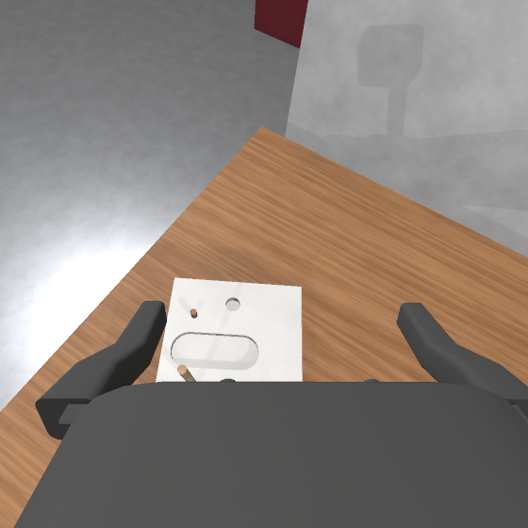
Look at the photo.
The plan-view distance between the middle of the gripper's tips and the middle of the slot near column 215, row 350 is 3.5 cm.
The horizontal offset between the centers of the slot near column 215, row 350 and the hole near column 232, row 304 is 3.7 cm.
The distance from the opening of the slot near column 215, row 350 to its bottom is 0.5 cm.
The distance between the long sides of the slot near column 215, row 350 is 2.5 cm.
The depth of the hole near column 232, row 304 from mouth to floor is 0.6 cm.
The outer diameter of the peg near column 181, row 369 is 0.5 cm.
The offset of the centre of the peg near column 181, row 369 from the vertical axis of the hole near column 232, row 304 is 6.4 cm.
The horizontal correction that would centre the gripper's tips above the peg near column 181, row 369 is 4.8 cm.
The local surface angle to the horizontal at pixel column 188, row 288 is 0°.
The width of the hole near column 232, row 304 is 1.1 cm.
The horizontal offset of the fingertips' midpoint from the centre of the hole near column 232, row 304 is 5.0 cm.
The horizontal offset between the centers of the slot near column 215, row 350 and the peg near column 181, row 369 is 2.7 cm.
